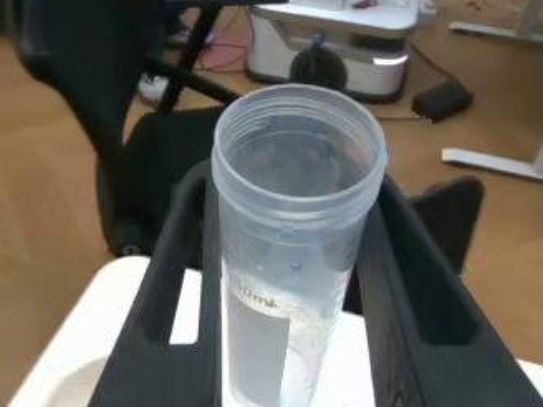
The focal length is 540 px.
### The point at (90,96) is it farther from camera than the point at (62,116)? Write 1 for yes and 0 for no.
0

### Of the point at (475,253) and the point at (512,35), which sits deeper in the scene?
point at (512,35)

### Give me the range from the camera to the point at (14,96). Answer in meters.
1.81

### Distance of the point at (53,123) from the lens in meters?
1.72

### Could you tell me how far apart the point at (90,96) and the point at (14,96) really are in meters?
1.49

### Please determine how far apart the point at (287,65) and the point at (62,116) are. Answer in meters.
0.80

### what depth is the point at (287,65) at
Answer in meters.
1.90

